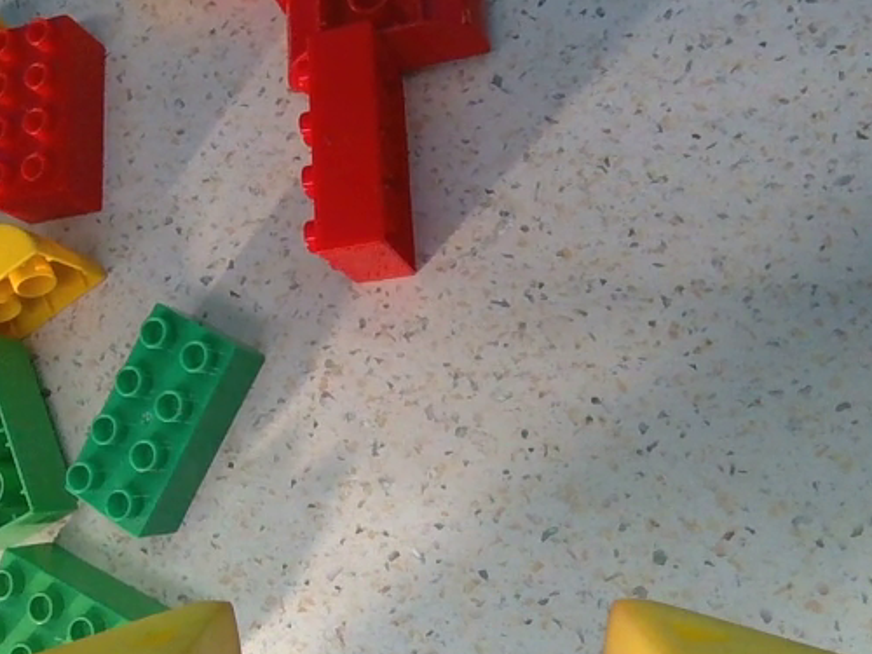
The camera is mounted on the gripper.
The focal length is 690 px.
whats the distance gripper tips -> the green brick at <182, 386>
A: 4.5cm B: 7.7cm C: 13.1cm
C
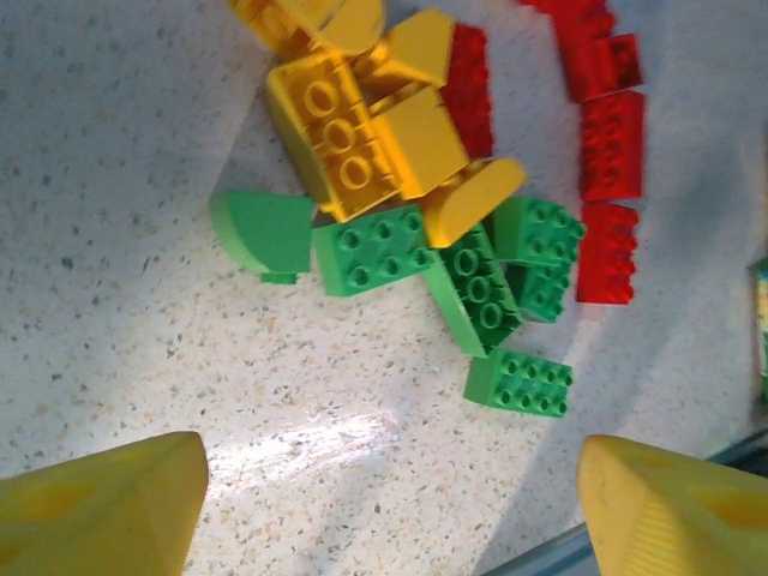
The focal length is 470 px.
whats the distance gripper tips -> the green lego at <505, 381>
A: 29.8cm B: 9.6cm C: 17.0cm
C
